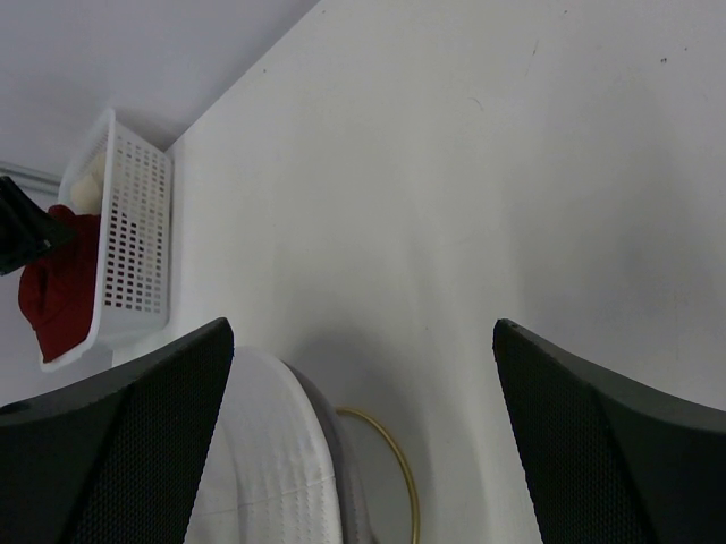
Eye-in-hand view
Which is the far one, point (656, 84) or point (475, 493)? point (475, 493)
Which is the far one, point (499, 410) or point (204, 440)? point (499, 410)
Which is the far one, point (651, 273) or point (241, 349)? point (241, 349)
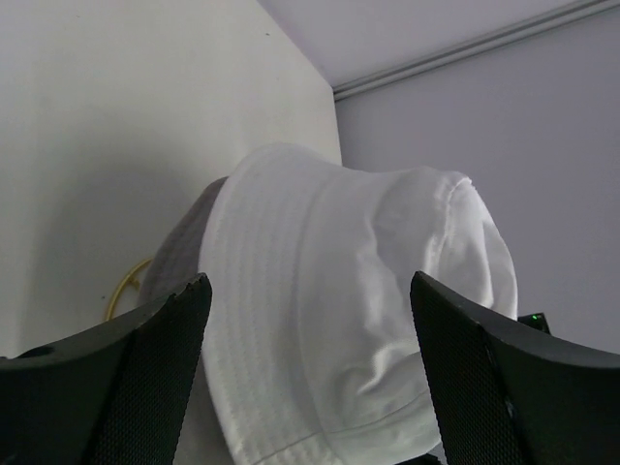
Which is the far one, point (51, 156) or point (376, 418)? point (51, 156)
Which is the far one, point (379, 254) or point (428, 84)? point (428, 84)
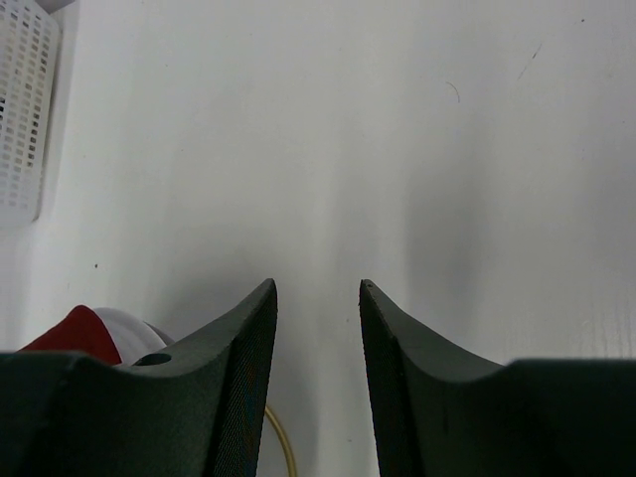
Which is the far one, point (528, 287) or point (172, 350)? point (528, 287)
Which is the far one, point (491, 199) or point (58, 262)? point (58, 262)
